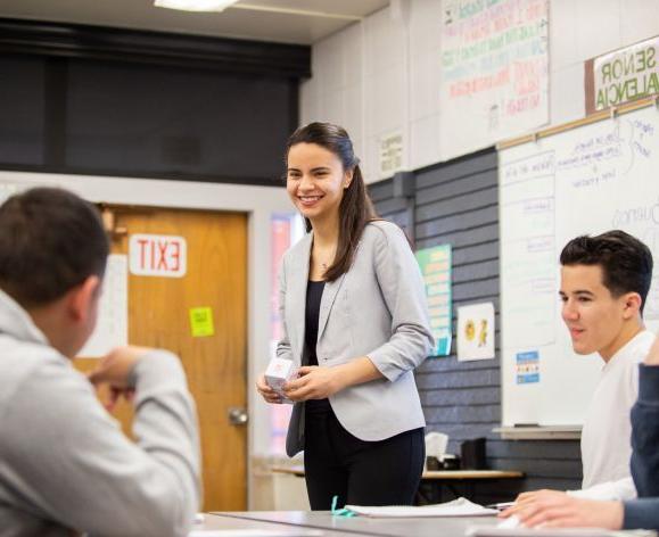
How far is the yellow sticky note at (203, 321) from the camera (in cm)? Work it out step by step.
Edges: (201, 306), (201, 337)
Actual span: about 16.9 cm
Span in pixels = 337 - 306 = 31 px
Focal length: about 1190 px
Distance from the camera = focal length * actual span / span in pixels = 1190 * 16.9 / 31 = 648.7 cm
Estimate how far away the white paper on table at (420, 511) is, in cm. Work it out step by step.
Edges: (351, 511), (493, 509)
Actual span: about 27.3 cm
Span in pixels = sqrt((493 - 351)^2 + (511 - 509)^2) = 142 px
Distance from the camera = focal length * actual span / span in pixels = 1190 * 27.3 / 142 = 228.8 cm
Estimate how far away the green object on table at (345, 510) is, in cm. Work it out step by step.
Edges: (333, 496), (354, 516)
Actual span: about 5.7 cm
Span in pixels = sqrt((354 - 333)^2 + (516 - 496)^2) = 29 px
Distance from the camera = focal length * actual span / span in pixels = 1190 * 5.7 / 29 = 233.9 cm
